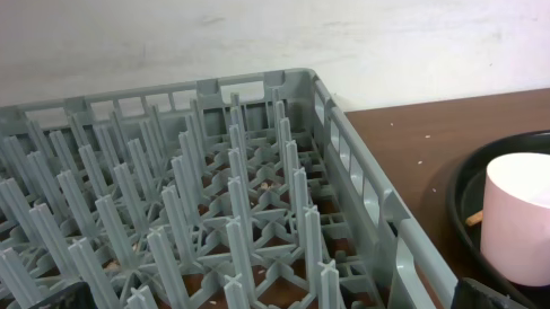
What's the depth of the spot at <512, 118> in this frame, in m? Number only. 0.538
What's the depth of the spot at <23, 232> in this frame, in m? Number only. 0.378
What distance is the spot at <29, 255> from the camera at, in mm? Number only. 348
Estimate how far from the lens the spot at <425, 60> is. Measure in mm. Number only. 590
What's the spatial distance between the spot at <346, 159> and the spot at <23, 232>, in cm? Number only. 34.1
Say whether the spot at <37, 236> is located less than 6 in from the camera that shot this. Nope
